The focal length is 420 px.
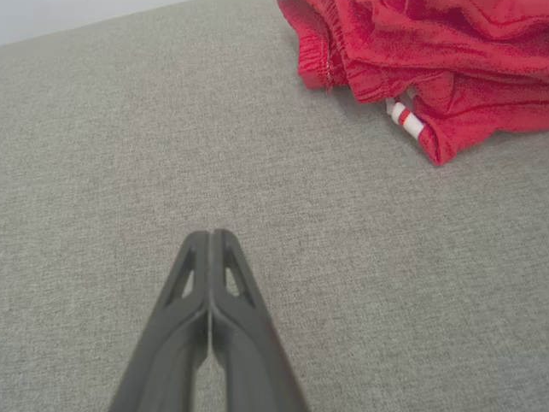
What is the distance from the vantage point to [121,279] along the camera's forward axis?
0.598 feet

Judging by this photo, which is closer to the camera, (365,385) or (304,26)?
(365,385)

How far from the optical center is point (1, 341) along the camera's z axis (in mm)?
167

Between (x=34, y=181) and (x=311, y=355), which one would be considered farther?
(x=34, y=181)

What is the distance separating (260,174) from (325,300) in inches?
2.98

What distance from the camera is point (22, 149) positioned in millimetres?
246

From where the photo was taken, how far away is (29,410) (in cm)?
15.0

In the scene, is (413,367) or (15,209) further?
(15,209)

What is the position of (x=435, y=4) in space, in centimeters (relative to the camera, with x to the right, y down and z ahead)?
(6.7, -8.5, 18.9)

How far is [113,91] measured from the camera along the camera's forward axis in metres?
0.283

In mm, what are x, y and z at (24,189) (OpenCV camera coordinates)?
(-141, -10, 221)

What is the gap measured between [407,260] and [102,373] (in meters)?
0.135

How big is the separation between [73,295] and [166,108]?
134mm

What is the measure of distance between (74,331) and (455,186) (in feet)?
0.604

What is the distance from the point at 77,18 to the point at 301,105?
18.92 inches

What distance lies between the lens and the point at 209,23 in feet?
1.165

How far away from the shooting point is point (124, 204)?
209mm

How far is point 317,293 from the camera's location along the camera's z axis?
0.175m

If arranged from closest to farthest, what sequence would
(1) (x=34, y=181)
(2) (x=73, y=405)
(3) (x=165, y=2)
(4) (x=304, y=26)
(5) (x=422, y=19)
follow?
(2) (x=73, y=405), (5) (x=422, y=19), (1) (x=34, y=181), (4) (x=304, y=26), (3) (x=165, y=2)

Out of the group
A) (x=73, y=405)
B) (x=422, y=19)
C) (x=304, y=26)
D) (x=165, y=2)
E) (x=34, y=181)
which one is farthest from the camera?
(x=165, y=2)

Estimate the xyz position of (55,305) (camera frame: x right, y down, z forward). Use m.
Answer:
(-0.099, 0.045, 0.176)

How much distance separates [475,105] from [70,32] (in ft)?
1.194

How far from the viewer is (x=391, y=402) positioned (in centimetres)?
14.9
